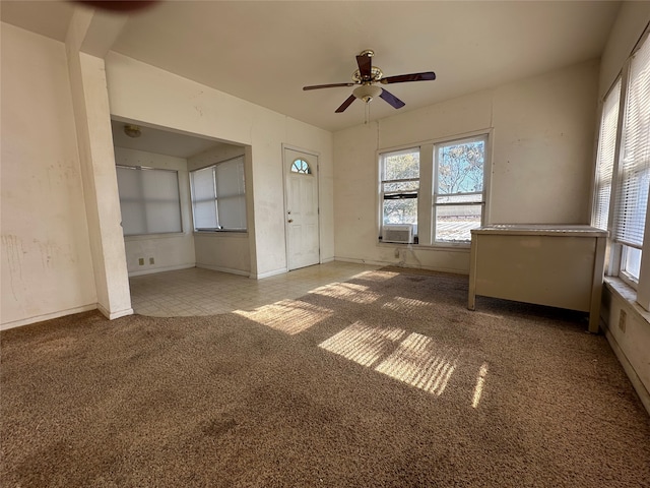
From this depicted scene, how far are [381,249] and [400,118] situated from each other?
2.44 meters

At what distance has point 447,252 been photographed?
4406 millimetres

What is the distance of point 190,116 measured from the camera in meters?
3.38

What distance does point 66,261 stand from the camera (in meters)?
2.74

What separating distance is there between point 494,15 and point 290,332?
343 cm

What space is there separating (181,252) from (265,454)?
5.46m

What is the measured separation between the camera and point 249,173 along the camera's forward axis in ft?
13.8

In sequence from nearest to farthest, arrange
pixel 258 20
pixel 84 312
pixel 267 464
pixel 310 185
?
pixel 267 464 < pixel 258 20 < pixel 84 312 < pixel 310 185

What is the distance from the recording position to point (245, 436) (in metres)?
1.21

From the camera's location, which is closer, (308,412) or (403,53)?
(308,412)

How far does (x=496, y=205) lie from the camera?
12.7 feet

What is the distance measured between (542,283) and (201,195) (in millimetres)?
5925

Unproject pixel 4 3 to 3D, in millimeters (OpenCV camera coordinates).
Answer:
(-2624, -1967, 2104)

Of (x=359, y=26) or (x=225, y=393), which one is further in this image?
(x=359, y=26)

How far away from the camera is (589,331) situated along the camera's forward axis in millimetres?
2154

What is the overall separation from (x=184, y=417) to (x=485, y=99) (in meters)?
5.03

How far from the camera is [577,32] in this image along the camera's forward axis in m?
2.62

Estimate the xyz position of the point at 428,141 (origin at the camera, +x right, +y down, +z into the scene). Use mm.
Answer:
(1753, -1736, 4367)

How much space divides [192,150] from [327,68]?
339 cm

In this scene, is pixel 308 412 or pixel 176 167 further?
pixel 176 167

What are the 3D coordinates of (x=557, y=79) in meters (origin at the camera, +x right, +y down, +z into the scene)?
(3.02, -2.13, 3.34)

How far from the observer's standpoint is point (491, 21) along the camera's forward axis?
8.00ft

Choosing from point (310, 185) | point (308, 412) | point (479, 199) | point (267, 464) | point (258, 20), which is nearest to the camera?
point (267, 464)
